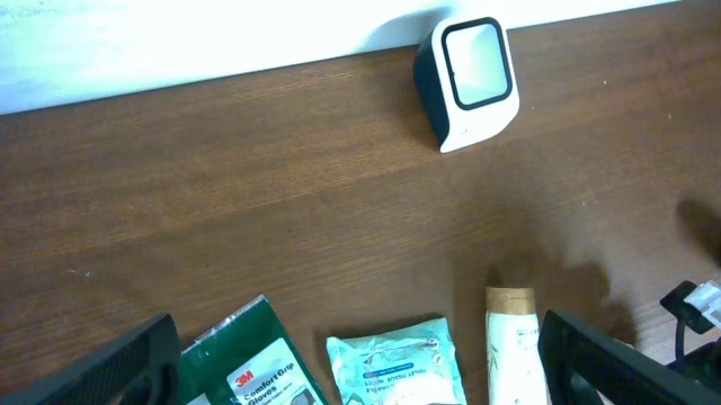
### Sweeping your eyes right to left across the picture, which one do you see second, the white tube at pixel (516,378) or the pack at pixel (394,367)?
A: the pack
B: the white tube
A

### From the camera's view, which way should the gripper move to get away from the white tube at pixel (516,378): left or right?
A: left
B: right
A

